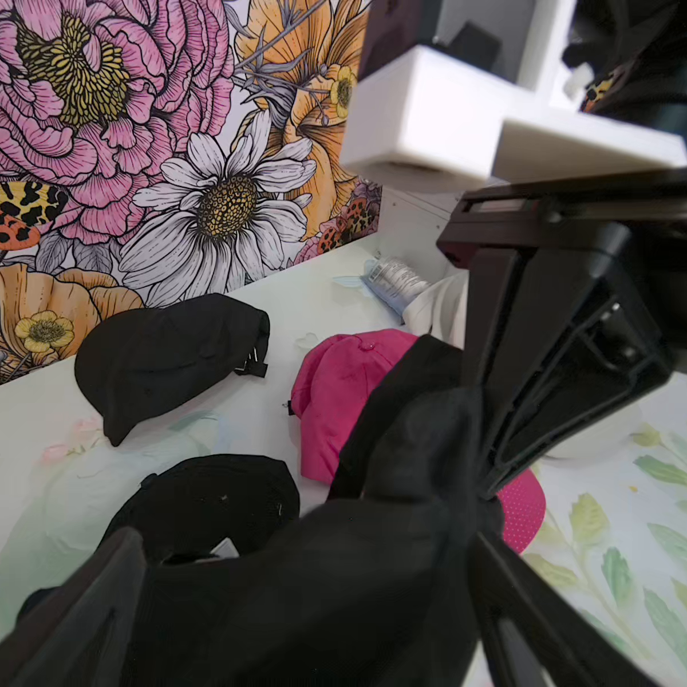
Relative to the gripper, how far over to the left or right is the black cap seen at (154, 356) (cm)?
16.4 cm to the left
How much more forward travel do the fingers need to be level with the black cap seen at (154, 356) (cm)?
29.5 cm
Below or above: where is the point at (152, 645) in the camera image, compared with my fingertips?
below
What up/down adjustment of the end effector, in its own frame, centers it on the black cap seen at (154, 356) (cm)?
12.0 cm down
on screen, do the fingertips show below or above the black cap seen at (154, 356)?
below
